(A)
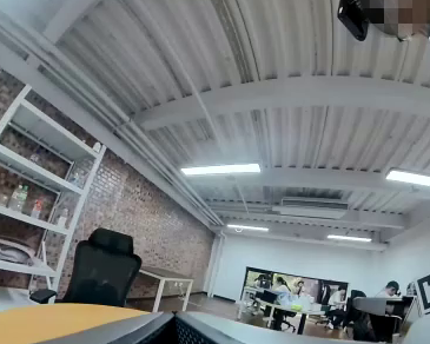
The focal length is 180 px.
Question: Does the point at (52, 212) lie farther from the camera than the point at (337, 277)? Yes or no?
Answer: no

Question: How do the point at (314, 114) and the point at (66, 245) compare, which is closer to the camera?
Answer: the point at (66, 245)

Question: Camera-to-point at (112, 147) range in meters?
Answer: about 2.37 metres

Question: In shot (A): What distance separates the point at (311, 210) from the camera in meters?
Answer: about 3.46 metres

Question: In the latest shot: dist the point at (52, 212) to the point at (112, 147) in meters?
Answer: about 1.25 metres

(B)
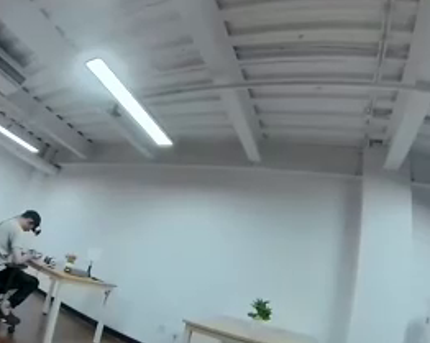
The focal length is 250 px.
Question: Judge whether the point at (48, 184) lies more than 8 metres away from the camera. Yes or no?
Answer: no

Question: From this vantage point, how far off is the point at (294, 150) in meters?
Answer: about 2.92 metres

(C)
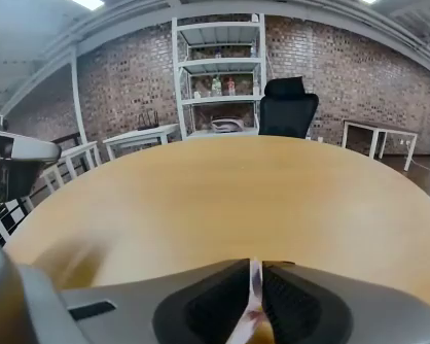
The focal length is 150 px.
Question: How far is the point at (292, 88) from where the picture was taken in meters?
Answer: about 0.96 metres

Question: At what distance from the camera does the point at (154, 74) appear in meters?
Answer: about 2.15 metres

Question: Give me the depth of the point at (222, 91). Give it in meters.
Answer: about 2.11 metres

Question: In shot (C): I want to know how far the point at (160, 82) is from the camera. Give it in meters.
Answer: about 2.18 metres

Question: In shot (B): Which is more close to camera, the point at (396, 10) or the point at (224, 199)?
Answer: the point at (396, 10)

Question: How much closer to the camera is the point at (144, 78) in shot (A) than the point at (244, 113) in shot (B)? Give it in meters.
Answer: 0.37 metres

